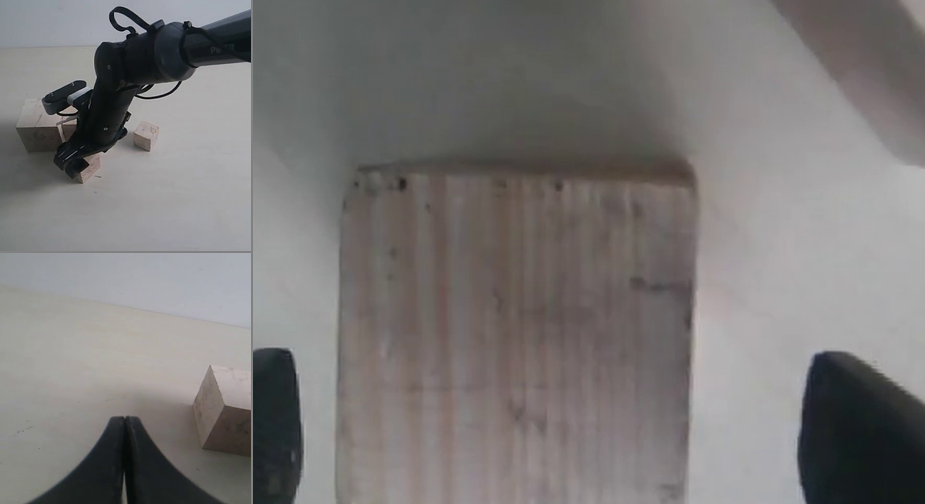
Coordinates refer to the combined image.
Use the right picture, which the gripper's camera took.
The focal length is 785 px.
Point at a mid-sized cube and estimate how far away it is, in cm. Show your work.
Position in the image: (517, 356)
Endpoints: (338, 345), (690, 355)
Size in pixels = sqrt((690 - 338)**2 + (355 - 345)**2) = 352 px
Physical size ~ 4.8 cm
Depth = focal length * physical size / size in pixels = 785 * 4.8 / 352 = 10.7 cm
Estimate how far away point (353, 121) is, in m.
0.160
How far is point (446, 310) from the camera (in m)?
0.107
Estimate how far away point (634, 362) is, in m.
0.103
